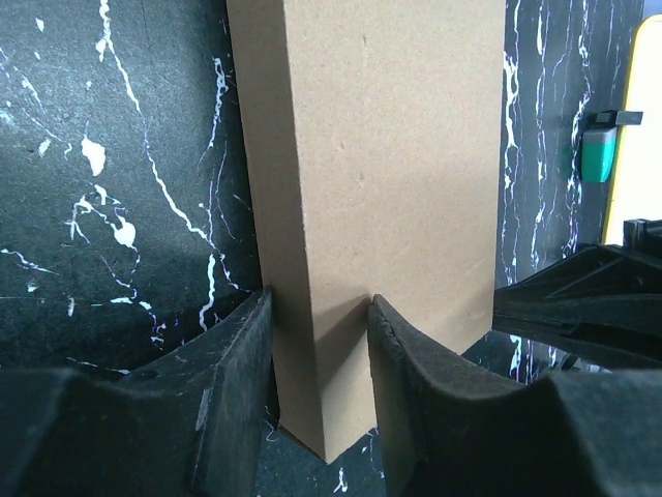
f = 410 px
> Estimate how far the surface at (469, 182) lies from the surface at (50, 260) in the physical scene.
approximately 0.161 metres
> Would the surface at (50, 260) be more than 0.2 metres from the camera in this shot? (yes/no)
no
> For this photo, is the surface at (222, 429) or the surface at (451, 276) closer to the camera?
the surface at (222, 429)
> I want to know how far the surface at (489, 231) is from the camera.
approximately 0.205 metres
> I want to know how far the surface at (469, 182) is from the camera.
approximately 0.183 metres
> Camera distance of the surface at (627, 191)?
approximately 0.421 metres
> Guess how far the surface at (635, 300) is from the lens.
approximately 0.184 metres
